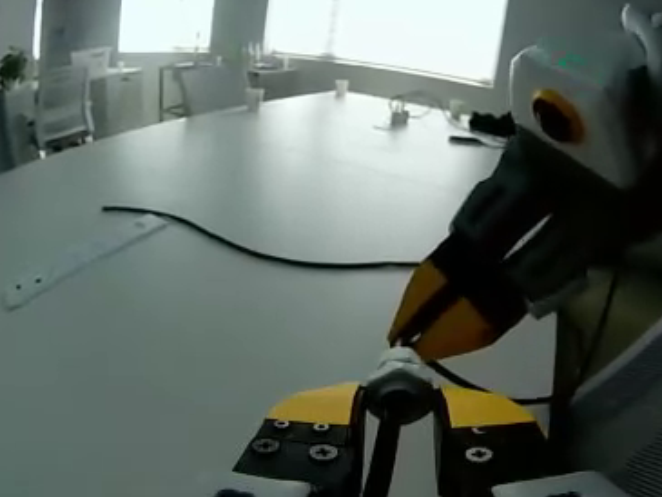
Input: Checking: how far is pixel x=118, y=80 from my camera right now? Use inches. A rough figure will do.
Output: 115 inches, roughly.
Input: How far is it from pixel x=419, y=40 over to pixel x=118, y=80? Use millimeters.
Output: Around 2688 millimeters.
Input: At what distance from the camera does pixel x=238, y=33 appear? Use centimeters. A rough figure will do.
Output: Looks like 293 centimeters.
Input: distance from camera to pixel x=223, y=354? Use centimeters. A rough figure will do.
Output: 36 centimeters.
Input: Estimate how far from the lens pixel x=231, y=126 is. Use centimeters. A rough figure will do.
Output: Looks like 117 centimeters.
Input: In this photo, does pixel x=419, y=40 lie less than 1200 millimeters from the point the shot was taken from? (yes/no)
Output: no
